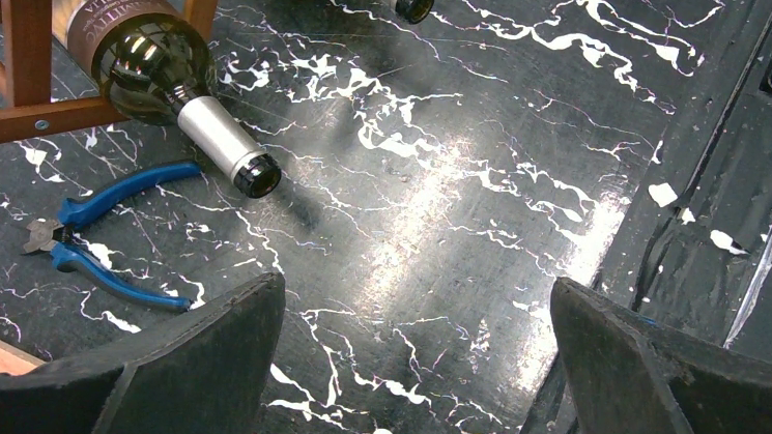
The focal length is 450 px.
how far ahead along the gripper direction is the black cap @ (258, 178)
Answer in centimeters. Answer: 11.4
You're trying to reach the wine rack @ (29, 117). Move left or right? Answer: left
Determine the left-right offset of the black cap @ (258, 178) from the fingertips. Answer in centimeters. Answer: left by 9.7
my fingertips and the bottle @ (133, 45), less than 50 cm apart? Return a boolean. Answer: true
How far in front of the tool tip does the wine rack sit along the gripper's pointing direction, ignoring sideways offset, in centimeters? Answer: 15.0
